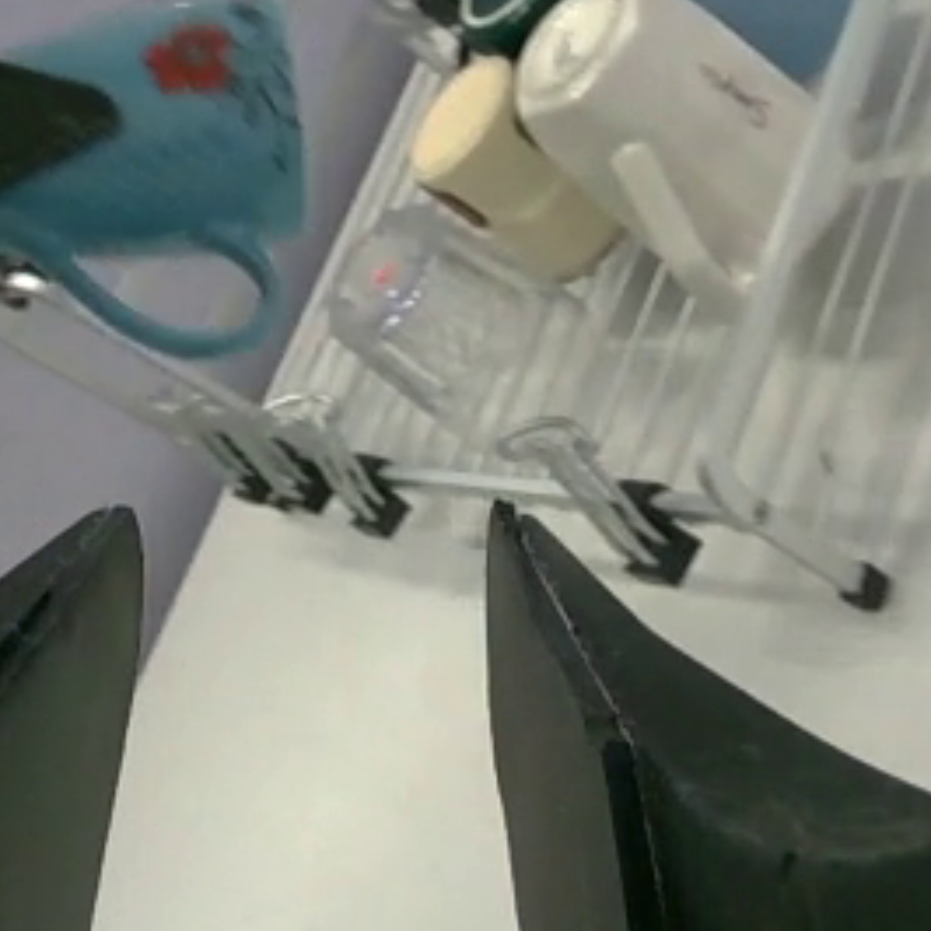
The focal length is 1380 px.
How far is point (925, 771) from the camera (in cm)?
42.7
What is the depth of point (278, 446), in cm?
64.7
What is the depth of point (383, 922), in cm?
58.7
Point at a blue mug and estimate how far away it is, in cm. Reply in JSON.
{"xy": [201, 169], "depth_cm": 40.8}
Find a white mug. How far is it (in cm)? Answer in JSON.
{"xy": [645, 99], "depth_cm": 47.2}
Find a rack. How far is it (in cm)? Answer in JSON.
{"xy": [729, 390], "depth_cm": 44.1}
